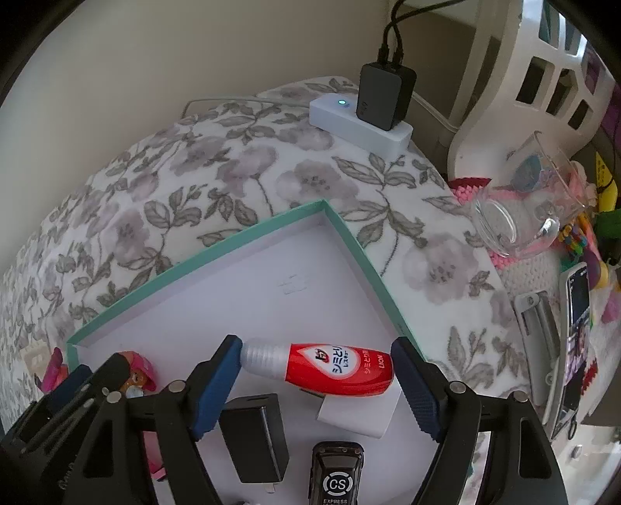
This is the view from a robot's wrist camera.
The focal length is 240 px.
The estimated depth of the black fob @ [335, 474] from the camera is 10.2 cm.
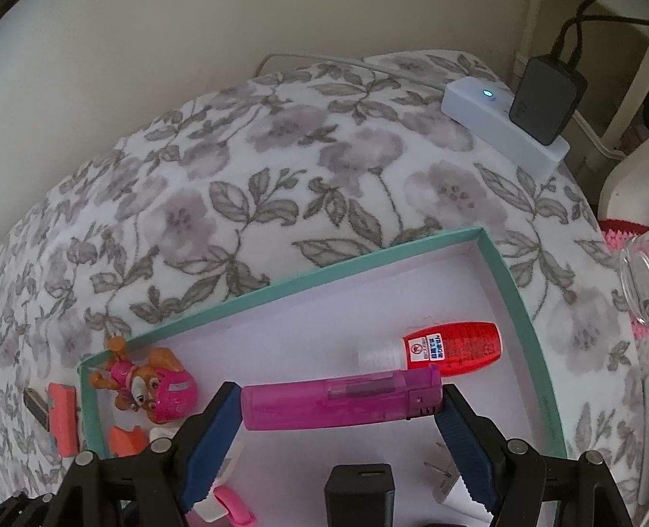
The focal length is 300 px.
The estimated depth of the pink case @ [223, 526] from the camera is 12.1 cm.
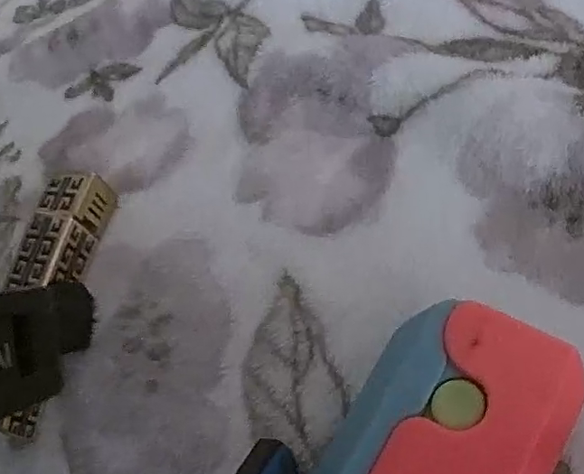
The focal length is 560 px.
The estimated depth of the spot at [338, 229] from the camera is 14.5 cm.
